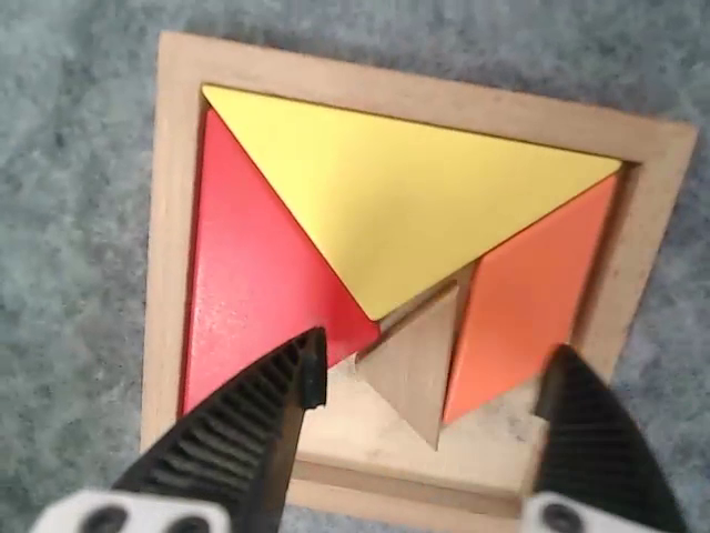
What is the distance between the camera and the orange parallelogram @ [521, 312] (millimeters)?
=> ~125 mm.
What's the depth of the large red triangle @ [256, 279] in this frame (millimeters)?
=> ~129 mm.
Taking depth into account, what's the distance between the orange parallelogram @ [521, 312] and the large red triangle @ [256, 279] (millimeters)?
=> ~67 mm.
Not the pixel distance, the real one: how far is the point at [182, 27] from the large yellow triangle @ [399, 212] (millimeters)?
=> ~70 mm.
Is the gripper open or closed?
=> open
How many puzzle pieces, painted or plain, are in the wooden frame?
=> four
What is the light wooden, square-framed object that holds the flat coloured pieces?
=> a wooden puzzle tray
